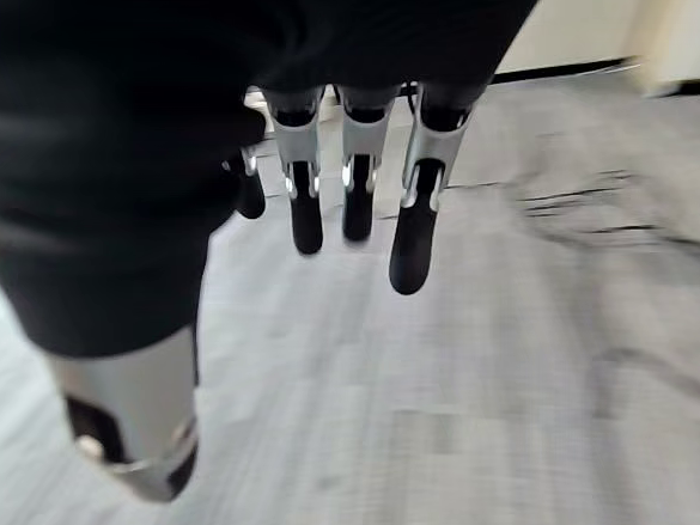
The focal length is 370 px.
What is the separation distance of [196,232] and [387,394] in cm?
61.9

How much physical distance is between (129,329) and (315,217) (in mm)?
124

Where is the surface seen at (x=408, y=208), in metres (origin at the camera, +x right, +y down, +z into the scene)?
(0.022, -0.020, 0.139)

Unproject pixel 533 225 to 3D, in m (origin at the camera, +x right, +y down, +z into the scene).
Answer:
(0.434, -0.087, 0.893)

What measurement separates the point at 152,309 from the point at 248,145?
0.033 m

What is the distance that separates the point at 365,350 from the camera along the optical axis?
0.710 metres

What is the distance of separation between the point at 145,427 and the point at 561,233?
3.129ft

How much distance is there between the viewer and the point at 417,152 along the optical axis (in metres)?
0.131

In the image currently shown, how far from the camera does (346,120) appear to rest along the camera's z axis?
148mm

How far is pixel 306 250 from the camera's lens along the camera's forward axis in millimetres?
193

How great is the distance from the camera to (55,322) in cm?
5.7

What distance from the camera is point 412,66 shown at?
8.6cm

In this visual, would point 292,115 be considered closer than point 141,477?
No

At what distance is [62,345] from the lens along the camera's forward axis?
0.197ft

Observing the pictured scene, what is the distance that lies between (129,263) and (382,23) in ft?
0.198

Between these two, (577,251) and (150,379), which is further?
(577,251)

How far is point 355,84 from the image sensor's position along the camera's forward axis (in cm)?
8.9

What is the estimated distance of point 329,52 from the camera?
7.7 cm

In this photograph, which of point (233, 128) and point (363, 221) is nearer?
point (233, 128)

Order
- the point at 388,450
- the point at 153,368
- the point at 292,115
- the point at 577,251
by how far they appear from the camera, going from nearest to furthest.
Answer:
1. the point at 153,368
2. the point at 292,115
3. the point at 388,450
4. the point at 577,251

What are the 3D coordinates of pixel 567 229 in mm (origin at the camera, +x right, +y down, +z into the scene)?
(507, -77, 876)

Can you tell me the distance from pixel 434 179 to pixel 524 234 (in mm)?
837

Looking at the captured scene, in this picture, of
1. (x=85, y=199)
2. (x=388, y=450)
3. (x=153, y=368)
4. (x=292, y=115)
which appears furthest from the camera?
(x=388, y=450)
